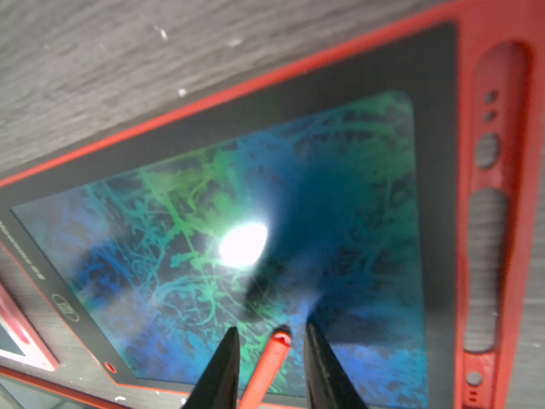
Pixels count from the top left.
### What's the z-distance of the spot seen at x=485, y=265 from the camera?
Somewhere near 0.064 m.

### the depth at the surface at x=81, y=153?
Roughly 0.090 m.

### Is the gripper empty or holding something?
Holding something

### Distance of the surface at x=98, y=197 from the lens?
Its depth is about 0.097 m.

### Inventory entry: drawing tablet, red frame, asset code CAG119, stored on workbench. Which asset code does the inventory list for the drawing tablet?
The drawing tablet's asset code is CAG119.

### Depth reading at the surface at x=434, y=228?
Looks like 0.063 m.

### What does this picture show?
A gripper holds a red stylus over a red-framed drawing tablet with blue and green scribbles on its screen, lying on a grey wood-grain surface.

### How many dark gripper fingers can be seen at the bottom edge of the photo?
There are two dark gripper fingers.

